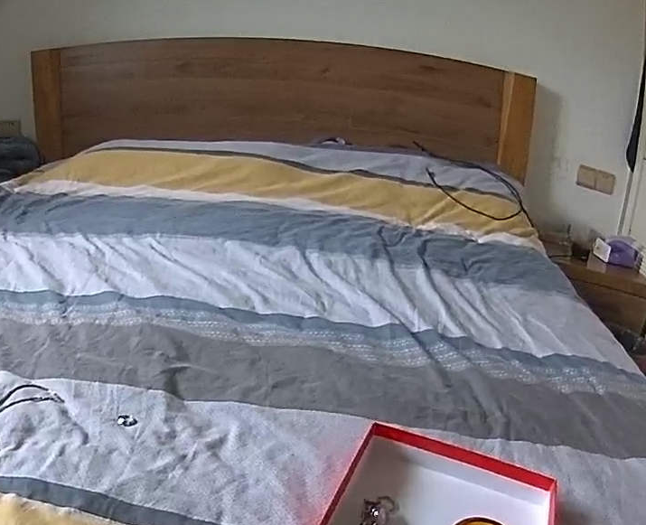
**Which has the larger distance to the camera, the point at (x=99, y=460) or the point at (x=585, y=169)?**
The point at (x=585, y=169).

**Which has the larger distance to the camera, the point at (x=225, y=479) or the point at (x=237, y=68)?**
The point at (x=237, y=68).

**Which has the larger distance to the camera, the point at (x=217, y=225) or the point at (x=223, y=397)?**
The point at (x=217, y=225).

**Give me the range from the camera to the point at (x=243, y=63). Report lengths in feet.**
6.3ft.

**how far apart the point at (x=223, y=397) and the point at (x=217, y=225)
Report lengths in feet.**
2.3ft.

